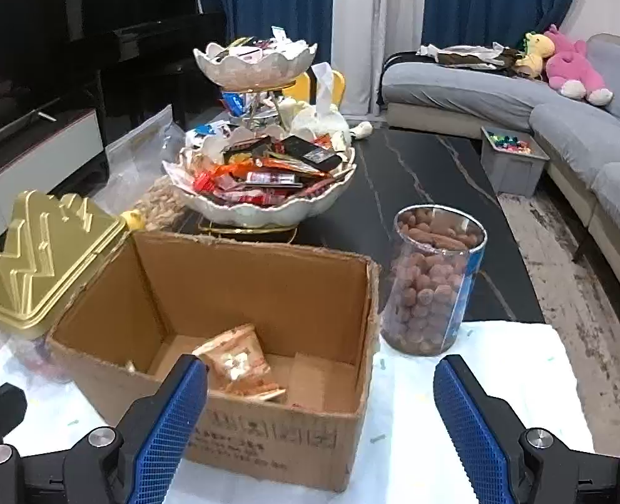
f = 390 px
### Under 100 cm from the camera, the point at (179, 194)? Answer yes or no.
yes

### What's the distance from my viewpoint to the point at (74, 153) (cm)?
The depth is 139.8 cm.

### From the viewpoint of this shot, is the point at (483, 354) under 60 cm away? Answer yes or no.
yes

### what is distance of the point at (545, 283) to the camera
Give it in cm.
It's 109.1 cm away.

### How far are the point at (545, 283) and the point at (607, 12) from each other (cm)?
My estimate is 229.8 cm.

